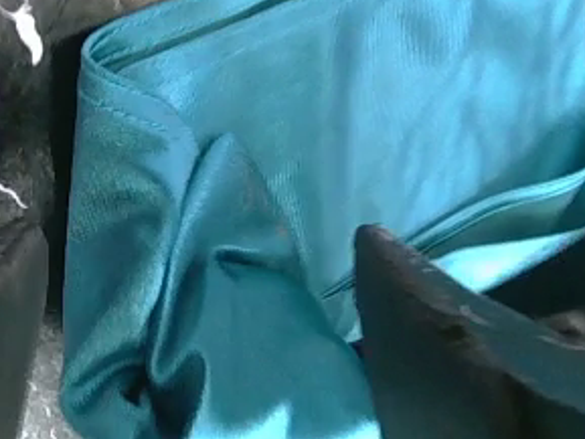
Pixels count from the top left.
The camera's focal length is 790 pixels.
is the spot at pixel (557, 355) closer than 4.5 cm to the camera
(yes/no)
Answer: No.
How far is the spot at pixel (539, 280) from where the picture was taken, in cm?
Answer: 20.0 cm.
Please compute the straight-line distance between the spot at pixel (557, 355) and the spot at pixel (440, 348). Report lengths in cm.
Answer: 1.6 cm.
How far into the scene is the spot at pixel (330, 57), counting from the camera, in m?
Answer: 0.216 m.
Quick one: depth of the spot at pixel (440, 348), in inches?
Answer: 4.1 in.
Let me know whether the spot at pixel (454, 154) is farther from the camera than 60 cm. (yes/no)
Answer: No.
